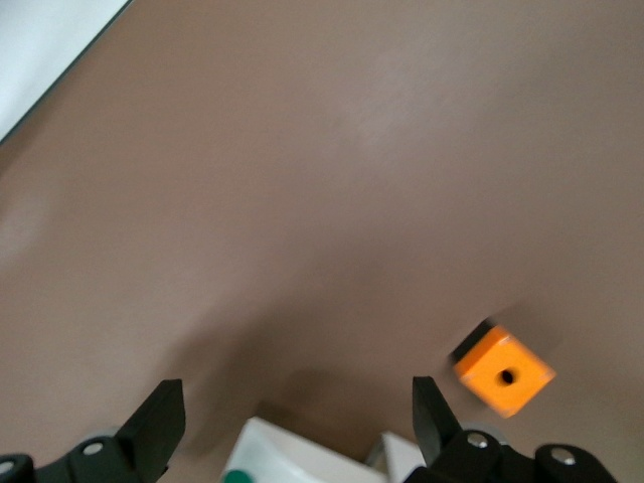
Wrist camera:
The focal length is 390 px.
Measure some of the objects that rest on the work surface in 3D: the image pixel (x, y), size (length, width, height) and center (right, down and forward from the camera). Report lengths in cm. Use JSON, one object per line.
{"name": "orange block", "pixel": [498, 368], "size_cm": [8.8, 8.1, 5.9], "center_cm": [22.1, 15.6, 48.9]}

